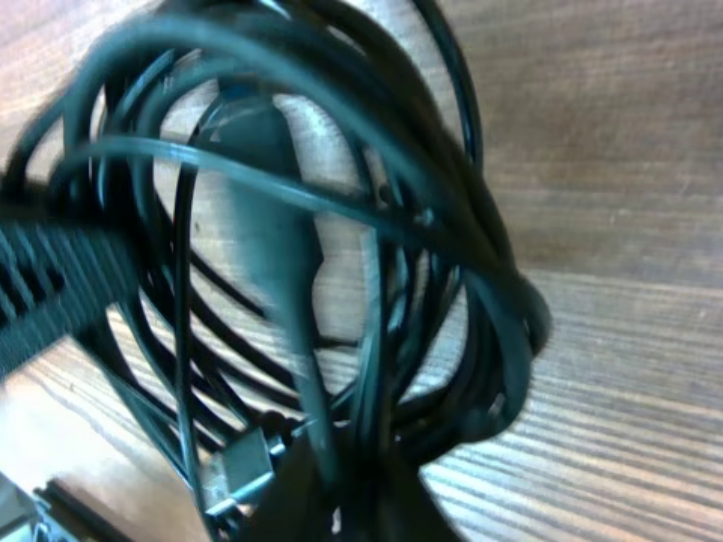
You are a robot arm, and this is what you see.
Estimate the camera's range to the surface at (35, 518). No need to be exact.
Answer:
49cm
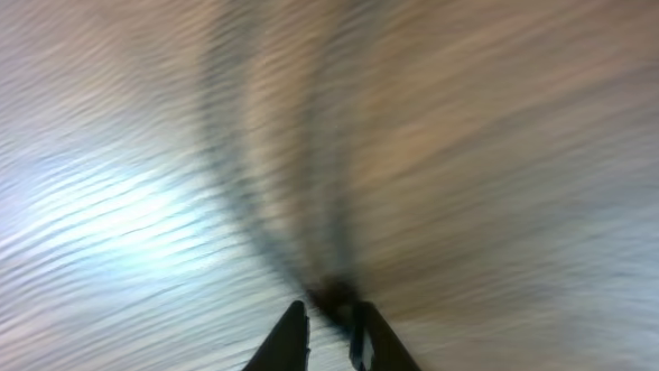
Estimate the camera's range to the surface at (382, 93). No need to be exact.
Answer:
9cm
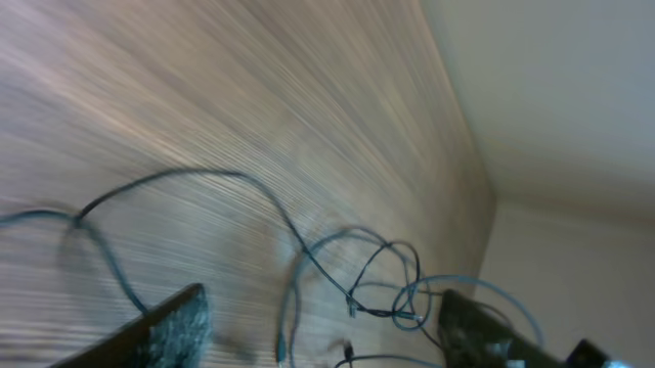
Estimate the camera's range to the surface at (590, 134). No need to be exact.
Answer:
63cm
